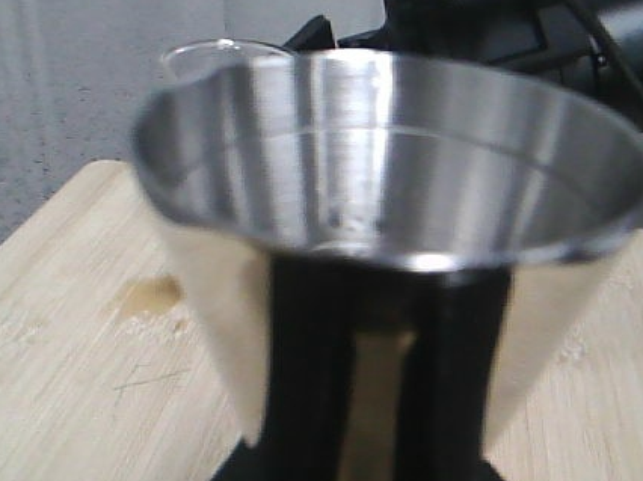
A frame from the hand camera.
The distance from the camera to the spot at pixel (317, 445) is 2.6 inches.
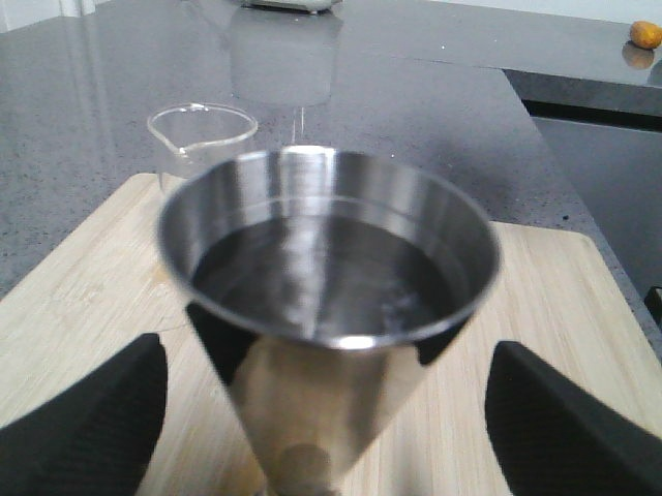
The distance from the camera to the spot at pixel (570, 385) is 3.5 inches.
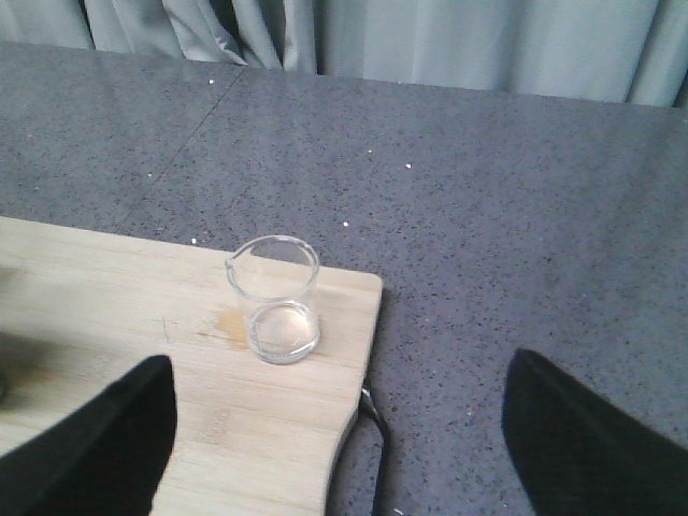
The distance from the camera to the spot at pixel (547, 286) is 14.8 inches.
